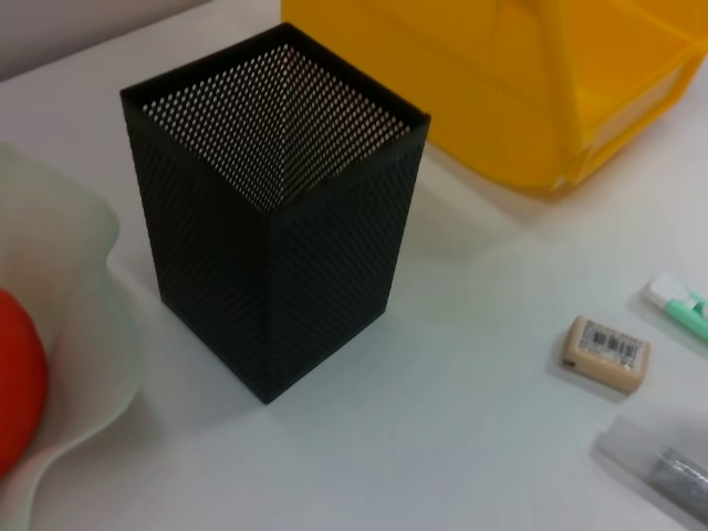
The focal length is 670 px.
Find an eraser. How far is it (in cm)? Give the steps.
Pixel: (602, 352)
Opposite edges: (596, 380), (616, 330)
Size in pixels = sqrt((616 - 596)^2 + (380 - 330)^2) = 54 px
Physical size ≈ 2.4 cm
Distance = focal length * physical size / size in pixels = 670 * 2.4 / 54 = 29.8 cm
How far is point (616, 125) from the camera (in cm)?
32.8
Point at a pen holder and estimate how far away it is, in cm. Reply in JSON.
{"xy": [276, 242], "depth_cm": 19.6}
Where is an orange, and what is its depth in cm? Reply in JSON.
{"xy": [17, 376], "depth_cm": 22.7}
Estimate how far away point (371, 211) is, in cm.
22.9
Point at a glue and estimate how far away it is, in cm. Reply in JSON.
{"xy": [664, 469], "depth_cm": 26.3}
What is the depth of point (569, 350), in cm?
28.7
